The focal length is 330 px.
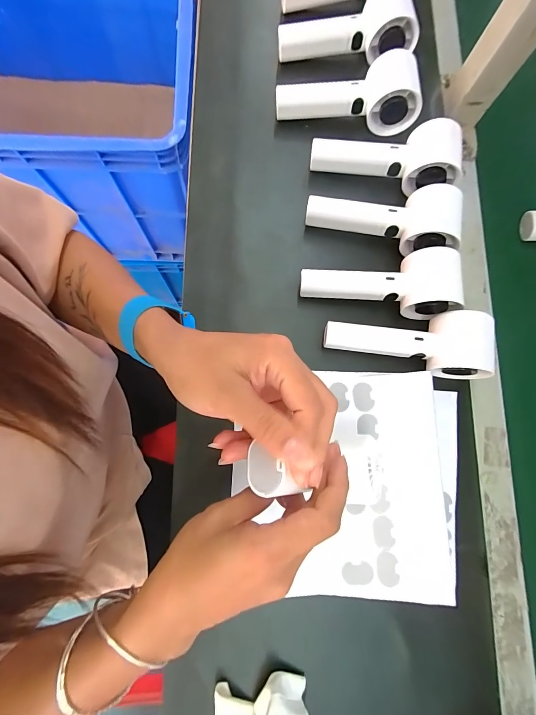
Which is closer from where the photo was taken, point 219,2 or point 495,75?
point 495,75

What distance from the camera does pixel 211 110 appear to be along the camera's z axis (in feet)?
1.276

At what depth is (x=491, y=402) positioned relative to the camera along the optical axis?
0.343 meters

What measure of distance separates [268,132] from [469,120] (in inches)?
9.44

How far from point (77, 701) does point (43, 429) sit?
0.550 ft

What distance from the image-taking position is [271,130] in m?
0.392

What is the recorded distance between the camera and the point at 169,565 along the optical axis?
194mm

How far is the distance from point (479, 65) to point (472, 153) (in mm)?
85

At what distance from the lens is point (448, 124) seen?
1.100 ft

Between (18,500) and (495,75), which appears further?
(495,75)

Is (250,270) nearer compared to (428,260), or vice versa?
(428,260)

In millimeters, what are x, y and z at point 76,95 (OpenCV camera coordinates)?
(-505, -691, 865)

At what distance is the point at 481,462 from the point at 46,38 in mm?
1186

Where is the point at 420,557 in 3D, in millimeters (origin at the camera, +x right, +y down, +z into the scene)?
(142, 186, 306)

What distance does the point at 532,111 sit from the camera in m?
0.491

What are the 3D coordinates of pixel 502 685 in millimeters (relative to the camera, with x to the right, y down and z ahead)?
(216, 302, 302)

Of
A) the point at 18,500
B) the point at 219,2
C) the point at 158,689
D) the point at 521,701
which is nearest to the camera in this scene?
the point at 18,500

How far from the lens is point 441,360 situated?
0.305 metres

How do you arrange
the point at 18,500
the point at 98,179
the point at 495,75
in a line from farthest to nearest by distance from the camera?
the point at 98,179
the point at 495,75
the point at 18,500

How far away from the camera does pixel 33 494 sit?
0.196 meters

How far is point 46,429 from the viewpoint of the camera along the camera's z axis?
197 mm

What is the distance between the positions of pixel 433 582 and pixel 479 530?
6.7cm

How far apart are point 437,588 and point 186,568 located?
25.6 centimetres
